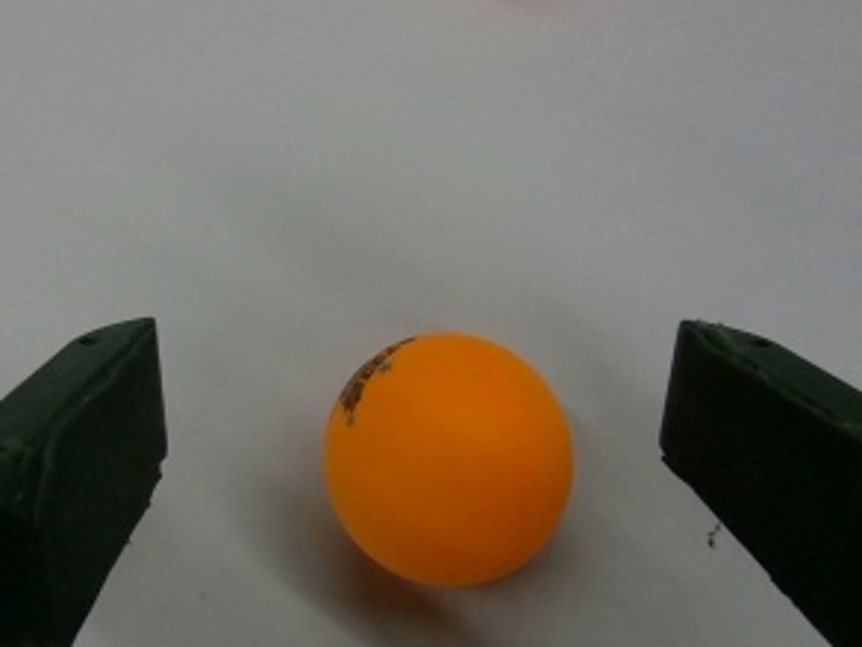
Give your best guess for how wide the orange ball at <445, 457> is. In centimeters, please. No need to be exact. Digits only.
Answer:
4
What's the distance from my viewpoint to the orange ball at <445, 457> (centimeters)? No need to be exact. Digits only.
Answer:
9
